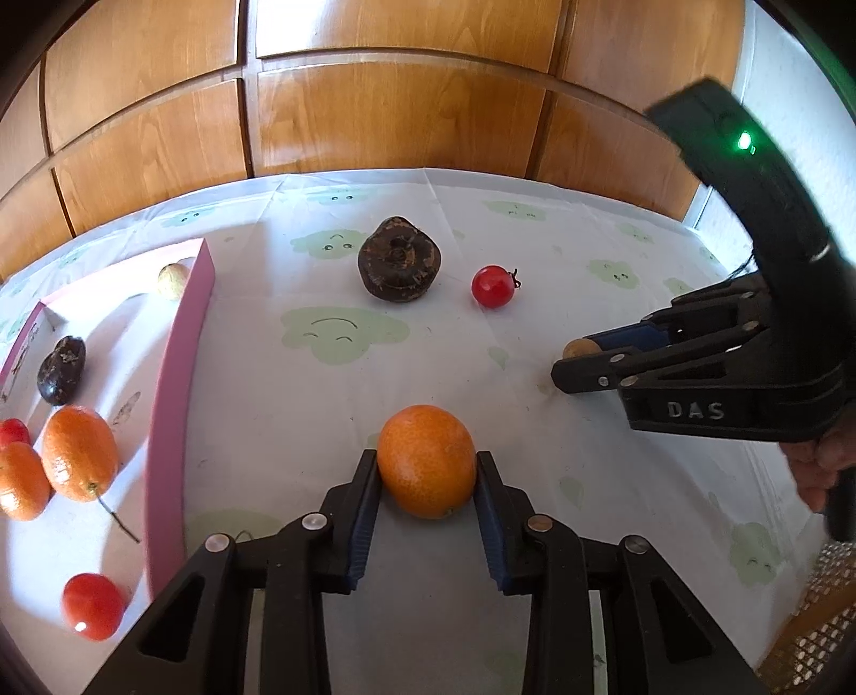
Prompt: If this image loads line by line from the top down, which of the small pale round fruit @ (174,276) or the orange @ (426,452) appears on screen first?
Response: The small pale round fruit

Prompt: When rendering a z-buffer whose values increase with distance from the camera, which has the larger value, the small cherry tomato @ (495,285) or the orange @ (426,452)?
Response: The small cherry tomato

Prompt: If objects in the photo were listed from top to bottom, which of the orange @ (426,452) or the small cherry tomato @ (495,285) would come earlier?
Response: The small cherry tomato

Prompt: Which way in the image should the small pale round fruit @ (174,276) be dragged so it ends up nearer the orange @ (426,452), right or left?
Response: Right

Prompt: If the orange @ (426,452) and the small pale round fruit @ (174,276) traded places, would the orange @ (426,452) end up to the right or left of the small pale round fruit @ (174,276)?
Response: Left

